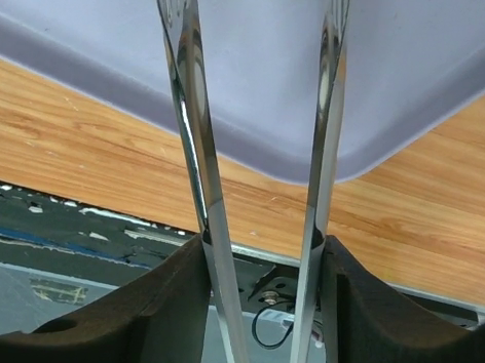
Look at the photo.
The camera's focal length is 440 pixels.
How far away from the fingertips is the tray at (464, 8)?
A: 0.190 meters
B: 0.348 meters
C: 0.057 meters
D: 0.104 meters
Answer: D
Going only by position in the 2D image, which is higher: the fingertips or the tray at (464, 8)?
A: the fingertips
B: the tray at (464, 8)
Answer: B
